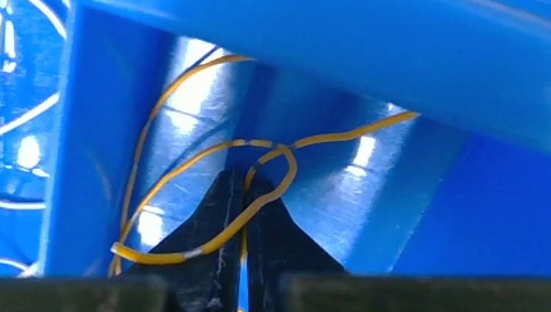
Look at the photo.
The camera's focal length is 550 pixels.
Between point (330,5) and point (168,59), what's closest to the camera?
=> Point (330,5)
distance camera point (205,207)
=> ~11.5 cm
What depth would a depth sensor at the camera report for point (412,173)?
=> ~14.8 cm
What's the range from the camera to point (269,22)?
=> ~6.3 cm
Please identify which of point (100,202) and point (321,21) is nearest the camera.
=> Point (321,21)
